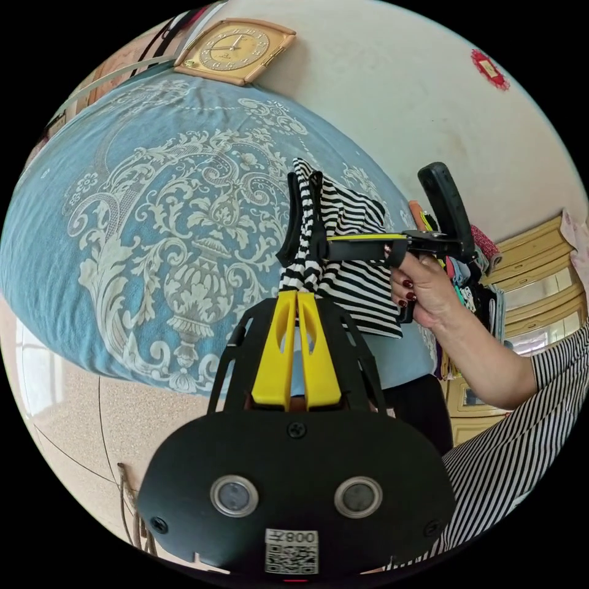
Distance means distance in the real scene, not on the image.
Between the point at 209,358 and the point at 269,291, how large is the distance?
11.3 cm

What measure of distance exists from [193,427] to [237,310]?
0.519 feet

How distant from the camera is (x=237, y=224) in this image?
225mm

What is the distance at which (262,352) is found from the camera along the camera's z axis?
80 millimetres

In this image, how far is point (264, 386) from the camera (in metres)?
0.065

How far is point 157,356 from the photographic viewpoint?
133 mm

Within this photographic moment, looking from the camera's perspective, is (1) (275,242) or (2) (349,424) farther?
(1) (275,242)

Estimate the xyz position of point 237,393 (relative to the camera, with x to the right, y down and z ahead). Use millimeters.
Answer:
(-25, 38, 62)

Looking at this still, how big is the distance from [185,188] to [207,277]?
15.0 centimetres

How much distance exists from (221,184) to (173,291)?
18.7 centimetres

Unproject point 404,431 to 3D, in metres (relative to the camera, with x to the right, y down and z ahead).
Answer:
(0.037, 0.046, 0.043)

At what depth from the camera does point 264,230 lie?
0.250m

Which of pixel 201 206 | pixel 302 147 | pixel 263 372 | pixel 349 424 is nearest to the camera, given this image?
pixel 349 424

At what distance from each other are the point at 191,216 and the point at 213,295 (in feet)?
0.377

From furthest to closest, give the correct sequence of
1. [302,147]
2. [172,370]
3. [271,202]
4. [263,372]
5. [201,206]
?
[302,147] → [271,202] → [201,206] → [172,370] → [263,372]

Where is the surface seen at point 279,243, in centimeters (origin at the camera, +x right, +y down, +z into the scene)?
(-2.9, -8.6, 25.9)

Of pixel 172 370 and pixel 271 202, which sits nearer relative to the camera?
pixel 172 370

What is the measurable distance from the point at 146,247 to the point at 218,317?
0.122 m

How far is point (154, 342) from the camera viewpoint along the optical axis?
0.134 meters

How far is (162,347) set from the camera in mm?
137

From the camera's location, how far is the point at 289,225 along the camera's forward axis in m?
0.274

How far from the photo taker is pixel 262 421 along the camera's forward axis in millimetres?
49
